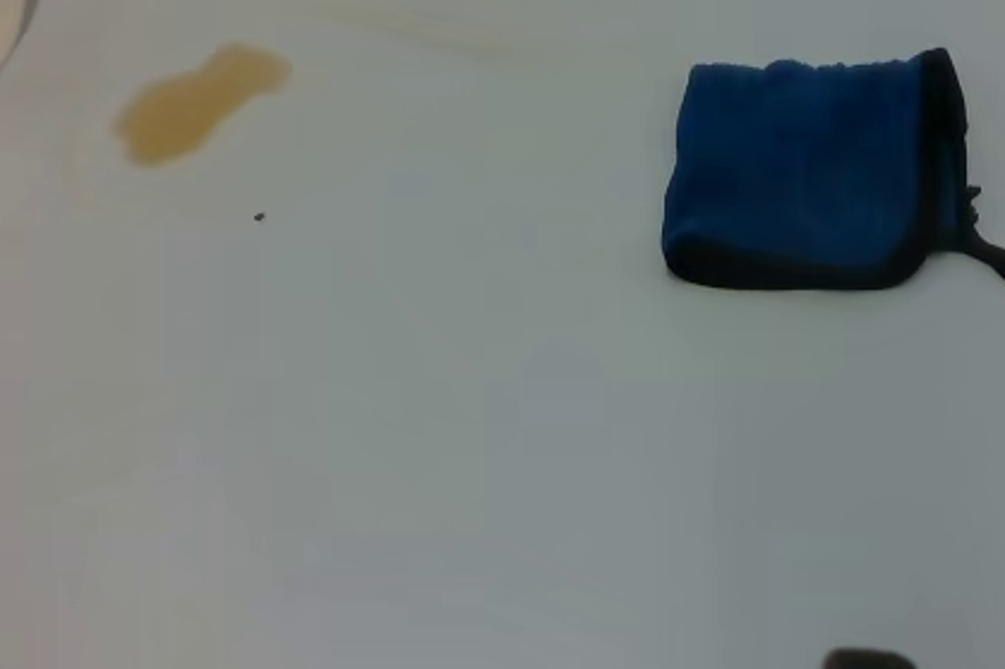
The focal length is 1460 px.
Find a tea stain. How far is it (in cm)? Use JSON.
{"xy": [200, 104], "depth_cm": 63.0}
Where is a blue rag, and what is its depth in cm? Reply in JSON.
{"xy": [811, 173], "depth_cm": 58.6}
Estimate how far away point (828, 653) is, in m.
0.486
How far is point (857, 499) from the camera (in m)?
0.519
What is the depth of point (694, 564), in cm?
50.7
